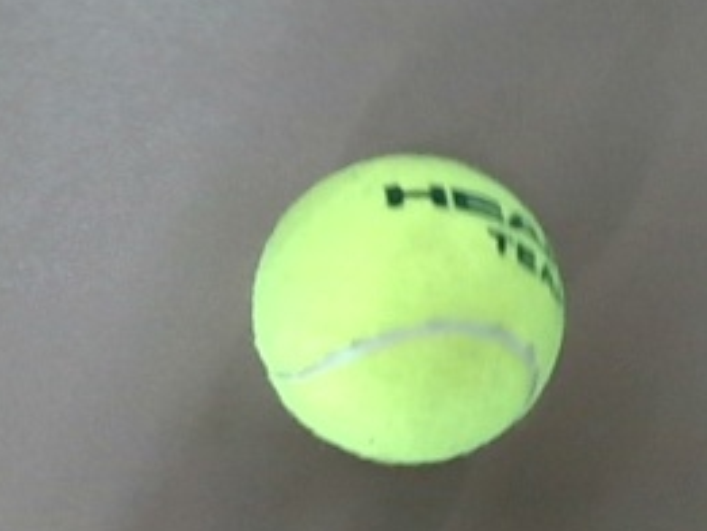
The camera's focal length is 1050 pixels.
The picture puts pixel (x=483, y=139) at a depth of 25.9 centimetres.
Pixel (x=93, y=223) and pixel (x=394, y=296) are 8.4 centimetres apart.
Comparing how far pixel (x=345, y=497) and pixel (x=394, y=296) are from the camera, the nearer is pixel (x=394, y=296).
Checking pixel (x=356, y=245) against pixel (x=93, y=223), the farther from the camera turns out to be pixel (x=93, y=223).
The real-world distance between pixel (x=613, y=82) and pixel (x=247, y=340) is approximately 10.8 centimetres.
